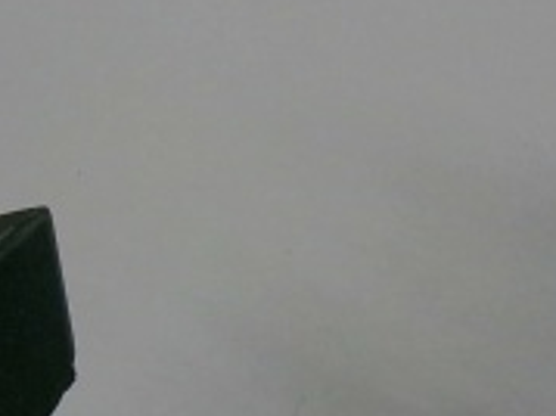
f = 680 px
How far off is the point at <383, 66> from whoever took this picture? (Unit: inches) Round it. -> about 9in
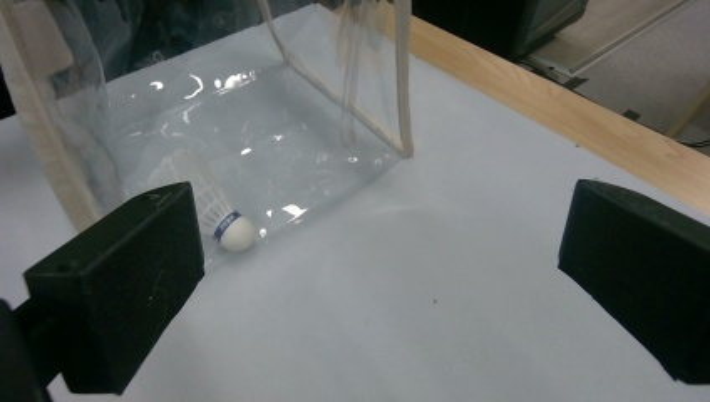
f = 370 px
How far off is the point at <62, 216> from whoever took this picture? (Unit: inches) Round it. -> about 12in
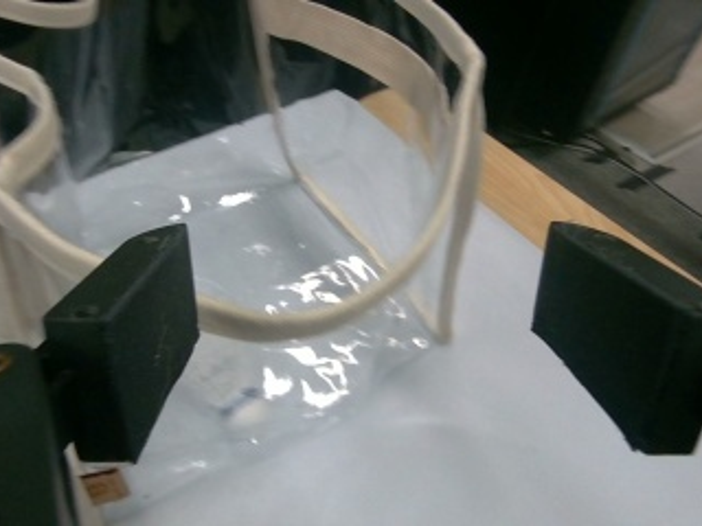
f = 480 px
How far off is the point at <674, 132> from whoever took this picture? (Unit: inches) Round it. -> about 66in
